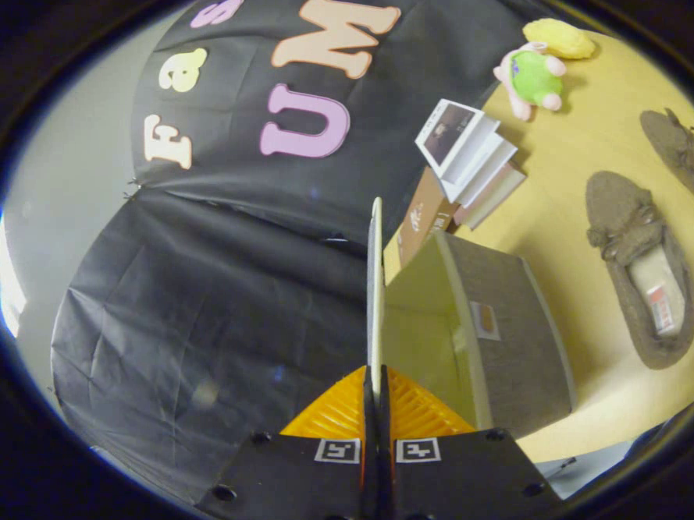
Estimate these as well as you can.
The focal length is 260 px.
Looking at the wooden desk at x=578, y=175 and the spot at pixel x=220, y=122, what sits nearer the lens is the wooden desk at x=578, y=175.
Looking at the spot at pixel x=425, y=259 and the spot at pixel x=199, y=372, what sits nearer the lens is the spot at pixel x=425, y=259.
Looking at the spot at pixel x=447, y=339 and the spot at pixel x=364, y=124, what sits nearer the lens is the spot at pixel x=447, y=339.
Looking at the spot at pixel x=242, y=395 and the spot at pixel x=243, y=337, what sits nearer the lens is the spot at pixel x=242, y=395.
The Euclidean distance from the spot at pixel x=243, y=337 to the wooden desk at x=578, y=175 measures 95.4 cm.
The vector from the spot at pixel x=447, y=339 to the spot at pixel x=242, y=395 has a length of 62.4 cm.
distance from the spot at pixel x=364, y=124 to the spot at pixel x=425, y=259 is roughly 68.2 cm
